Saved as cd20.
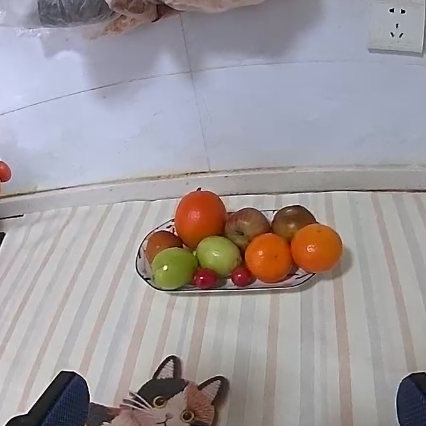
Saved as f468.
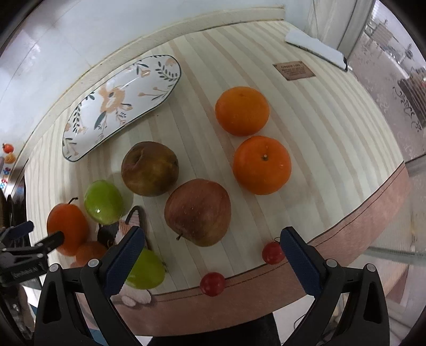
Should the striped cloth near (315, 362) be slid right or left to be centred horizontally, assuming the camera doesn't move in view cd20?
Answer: Left.
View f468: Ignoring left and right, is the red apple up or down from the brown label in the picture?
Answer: Down.
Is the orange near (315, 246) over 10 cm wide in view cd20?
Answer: No.
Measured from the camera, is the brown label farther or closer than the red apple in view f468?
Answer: Farther.
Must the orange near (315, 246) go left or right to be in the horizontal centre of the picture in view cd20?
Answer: Left.
